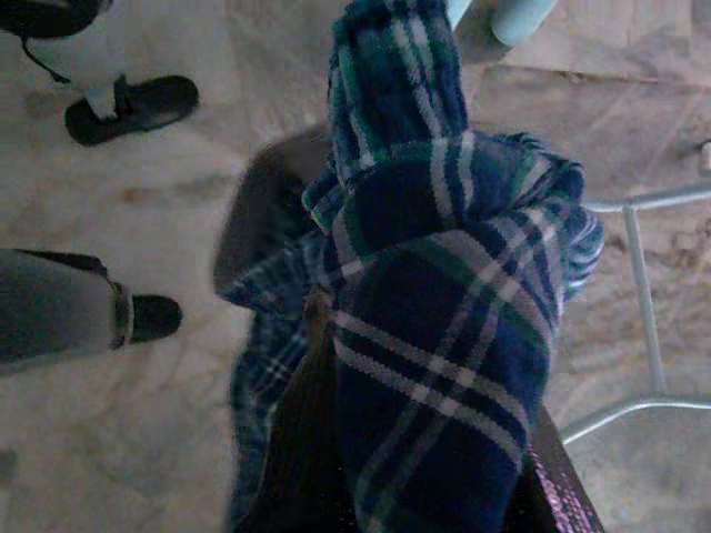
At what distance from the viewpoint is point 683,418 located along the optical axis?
0.902 m

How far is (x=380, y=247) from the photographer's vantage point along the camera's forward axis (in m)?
0.067

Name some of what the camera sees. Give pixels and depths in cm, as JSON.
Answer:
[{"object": "plaid cloth", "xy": [444, 332], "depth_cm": 5.8}]

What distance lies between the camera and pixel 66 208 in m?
0.638

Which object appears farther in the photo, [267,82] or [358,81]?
[267,82]

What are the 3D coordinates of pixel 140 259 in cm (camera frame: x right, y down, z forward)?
(-31.7, -0.3, 66.0)

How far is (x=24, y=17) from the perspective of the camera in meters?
0.347

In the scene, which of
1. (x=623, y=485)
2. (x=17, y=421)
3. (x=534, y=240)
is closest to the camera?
(x=534, y=240)

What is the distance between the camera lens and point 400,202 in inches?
2.68

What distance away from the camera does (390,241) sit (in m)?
0.066

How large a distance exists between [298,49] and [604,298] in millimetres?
730

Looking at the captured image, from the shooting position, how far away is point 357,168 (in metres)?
0.074

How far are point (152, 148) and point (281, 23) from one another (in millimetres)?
289

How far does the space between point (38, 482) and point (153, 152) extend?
1.608 feet

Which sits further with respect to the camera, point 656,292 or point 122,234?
point 656,292

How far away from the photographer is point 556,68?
0.876 meters

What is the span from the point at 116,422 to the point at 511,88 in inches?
34.46

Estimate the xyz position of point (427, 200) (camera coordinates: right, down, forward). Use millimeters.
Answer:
(11, -9, 67)
